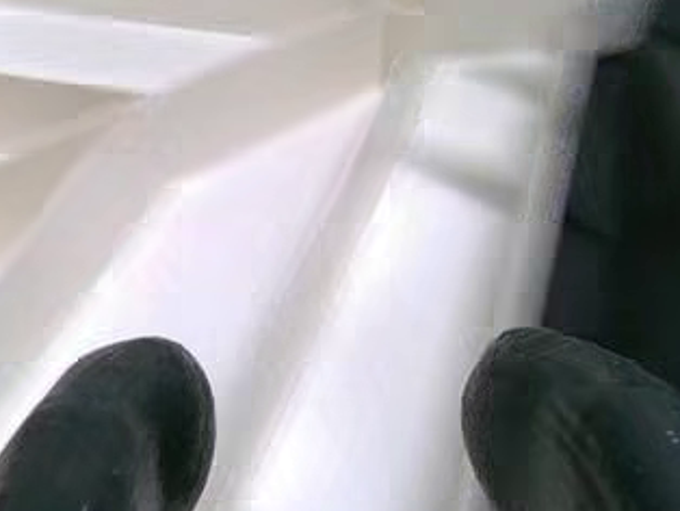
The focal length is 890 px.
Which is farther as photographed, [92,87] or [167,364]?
[92,87]

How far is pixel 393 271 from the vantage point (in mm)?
235

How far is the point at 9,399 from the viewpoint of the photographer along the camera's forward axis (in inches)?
7.62

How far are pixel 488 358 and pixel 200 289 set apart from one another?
143 millimetres

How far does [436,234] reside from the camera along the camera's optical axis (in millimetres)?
246

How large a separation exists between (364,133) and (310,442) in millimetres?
121

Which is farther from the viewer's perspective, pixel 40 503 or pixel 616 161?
pixel 616 161

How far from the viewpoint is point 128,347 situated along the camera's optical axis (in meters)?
0.091

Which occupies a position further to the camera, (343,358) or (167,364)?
(343,358)

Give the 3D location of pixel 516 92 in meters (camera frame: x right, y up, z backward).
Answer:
(0.057, 0.053, -0.298)

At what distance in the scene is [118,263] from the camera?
0.771 ft

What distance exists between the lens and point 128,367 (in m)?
0.086

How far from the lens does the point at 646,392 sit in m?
0.076

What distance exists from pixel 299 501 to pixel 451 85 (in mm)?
167

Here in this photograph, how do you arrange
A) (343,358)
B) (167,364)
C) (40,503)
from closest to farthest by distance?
(40,503) < (167,364) < (343,358)

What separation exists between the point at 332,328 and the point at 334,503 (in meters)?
0.052

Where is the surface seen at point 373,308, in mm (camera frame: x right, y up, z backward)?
(8, -14, -225)

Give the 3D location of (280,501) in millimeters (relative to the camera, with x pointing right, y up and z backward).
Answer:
(-12, -51, -179)

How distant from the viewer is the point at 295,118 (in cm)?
29.0

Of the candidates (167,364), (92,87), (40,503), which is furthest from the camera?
(92,87)

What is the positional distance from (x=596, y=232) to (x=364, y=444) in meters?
0.106

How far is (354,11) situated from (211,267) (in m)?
0.127

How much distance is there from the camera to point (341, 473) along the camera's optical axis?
185mm
